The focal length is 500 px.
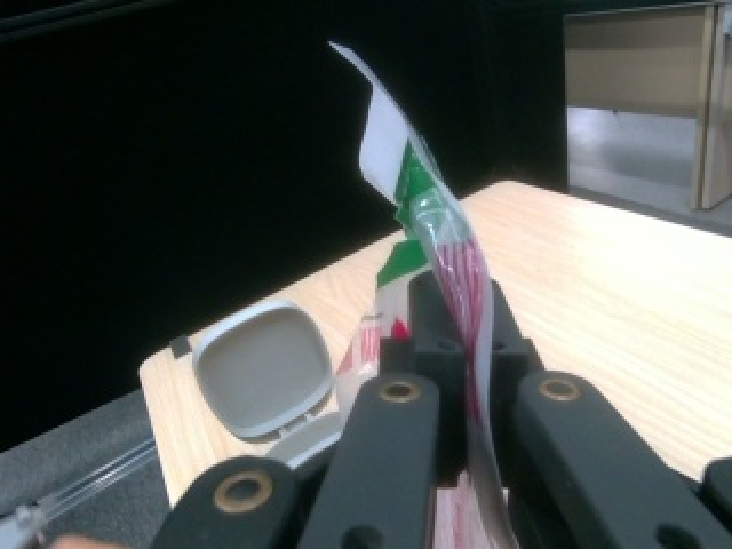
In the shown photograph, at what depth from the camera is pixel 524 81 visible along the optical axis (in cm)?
137.1

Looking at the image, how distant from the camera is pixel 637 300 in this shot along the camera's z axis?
18.33 inches

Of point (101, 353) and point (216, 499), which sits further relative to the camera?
point (101, 353)

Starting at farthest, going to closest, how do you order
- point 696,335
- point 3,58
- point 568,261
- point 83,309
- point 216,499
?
point 83,309
point 3,58
point 568,261
point 696,335
point 216,499

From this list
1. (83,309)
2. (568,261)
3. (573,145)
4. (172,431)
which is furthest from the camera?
(573,145)

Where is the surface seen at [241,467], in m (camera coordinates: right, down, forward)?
(-0.015, 0.024, 0.062)

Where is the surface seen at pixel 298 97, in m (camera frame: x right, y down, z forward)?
(-0.160, -0.427, 1.209)

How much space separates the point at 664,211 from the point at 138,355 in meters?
1.785

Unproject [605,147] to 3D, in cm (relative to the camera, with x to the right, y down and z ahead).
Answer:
(117.7, -62.6, 236.0)

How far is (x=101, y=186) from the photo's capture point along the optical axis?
1.109 m

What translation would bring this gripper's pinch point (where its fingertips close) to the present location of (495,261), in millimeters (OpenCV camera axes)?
(139, -22, 478)

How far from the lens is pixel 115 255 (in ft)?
3.831

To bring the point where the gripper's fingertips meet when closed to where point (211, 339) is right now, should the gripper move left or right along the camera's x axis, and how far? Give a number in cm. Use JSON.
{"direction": "left", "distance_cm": 10.0}

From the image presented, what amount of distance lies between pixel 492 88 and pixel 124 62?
94.3cm

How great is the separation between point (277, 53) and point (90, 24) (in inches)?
14.56

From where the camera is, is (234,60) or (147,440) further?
(147,440)

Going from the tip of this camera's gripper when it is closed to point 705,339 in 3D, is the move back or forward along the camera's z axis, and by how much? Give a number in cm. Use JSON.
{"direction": "forward", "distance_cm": 29.0}

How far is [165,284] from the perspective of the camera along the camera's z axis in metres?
1.234

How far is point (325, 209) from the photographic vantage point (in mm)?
1340

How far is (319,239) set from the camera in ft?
4.472

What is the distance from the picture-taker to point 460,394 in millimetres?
81

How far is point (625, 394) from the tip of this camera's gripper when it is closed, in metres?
0.340

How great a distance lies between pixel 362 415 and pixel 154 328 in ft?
4.270

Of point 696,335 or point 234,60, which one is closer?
point 696,335

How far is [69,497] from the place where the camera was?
1.282m

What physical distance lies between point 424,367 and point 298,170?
1237mm

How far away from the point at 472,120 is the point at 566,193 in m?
0.381
